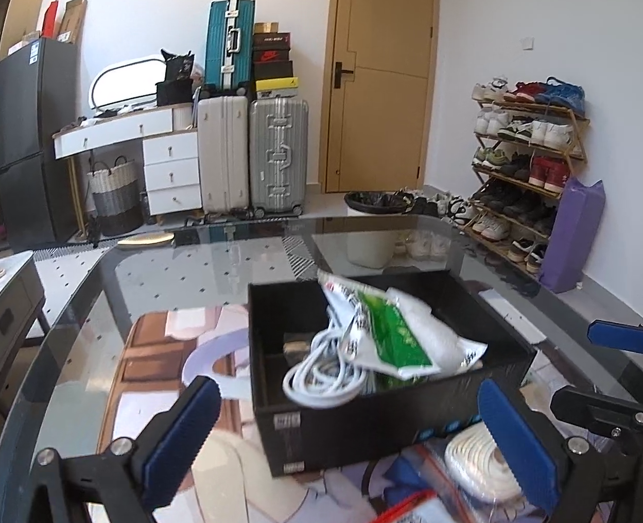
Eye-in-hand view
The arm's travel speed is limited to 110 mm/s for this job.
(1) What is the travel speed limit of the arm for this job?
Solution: 110 mm/s
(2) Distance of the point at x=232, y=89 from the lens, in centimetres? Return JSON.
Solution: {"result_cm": 159.0}
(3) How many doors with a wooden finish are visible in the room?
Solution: There is one door with a wooden finish.
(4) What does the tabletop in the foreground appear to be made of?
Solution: The tabletop appears to be made of transparent glass.
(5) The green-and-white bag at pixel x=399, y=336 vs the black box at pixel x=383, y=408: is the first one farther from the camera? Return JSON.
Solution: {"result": true}
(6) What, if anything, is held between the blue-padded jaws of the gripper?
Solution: Nothing
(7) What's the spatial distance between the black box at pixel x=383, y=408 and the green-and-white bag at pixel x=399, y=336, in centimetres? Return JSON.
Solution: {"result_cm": 4.8}
